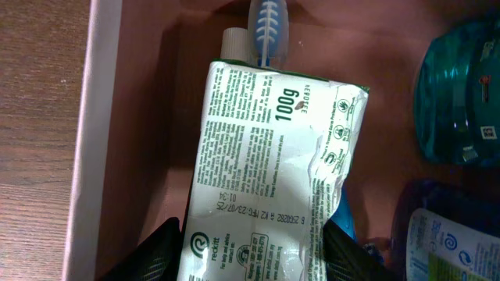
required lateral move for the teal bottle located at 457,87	Right
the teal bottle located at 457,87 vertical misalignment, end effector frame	Up 40 mm
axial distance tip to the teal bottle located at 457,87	60 mm
